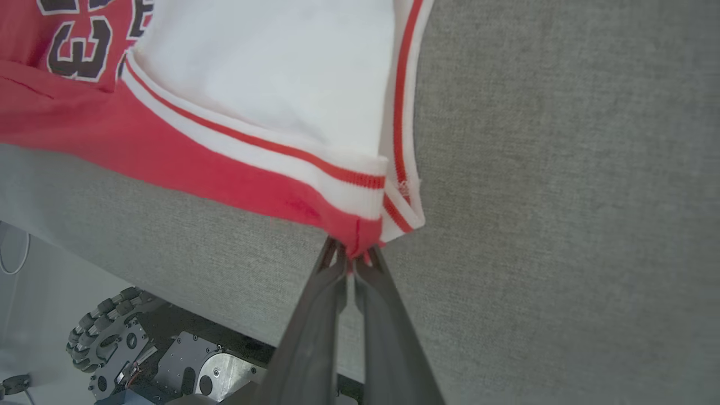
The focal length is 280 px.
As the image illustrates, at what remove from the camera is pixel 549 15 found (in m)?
0.096

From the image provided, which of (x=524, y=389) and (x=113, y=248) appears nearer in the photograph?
(x=524, y=389)

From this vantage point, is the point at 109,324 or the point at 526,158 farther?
the point at 109,324

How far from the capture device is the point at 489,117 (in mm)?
106

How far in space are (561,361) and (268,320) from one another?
13.7 centimetres

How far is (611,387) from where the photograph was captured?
0.101 meters

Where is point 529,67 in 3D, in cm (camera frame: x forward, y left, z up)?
(9.8, -6.2, 4.8)

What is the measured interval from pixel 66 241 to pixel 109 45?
15.7 centimetres

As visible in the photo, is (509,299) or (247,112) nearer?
(509,299)

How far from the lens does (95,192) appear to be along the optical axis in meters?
0.189

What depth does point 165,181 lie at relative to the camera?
0.161 metres

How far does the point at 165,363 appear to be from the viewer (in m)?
0.412

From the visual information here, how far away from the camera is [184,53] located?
0.143 m

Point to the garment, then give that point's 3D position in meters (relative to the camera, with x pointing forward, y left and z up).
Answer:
[252, 85], at (0.132, 0.051, 0.055)

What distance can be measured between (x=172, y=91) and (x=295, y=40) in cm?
7.6

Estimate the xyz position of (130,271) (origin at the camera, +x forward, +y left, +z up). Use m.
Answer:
(0.189, 0.160, -0.050)

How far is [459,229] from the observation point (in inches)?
4.56

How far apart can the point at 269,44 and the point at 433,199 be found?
104mm
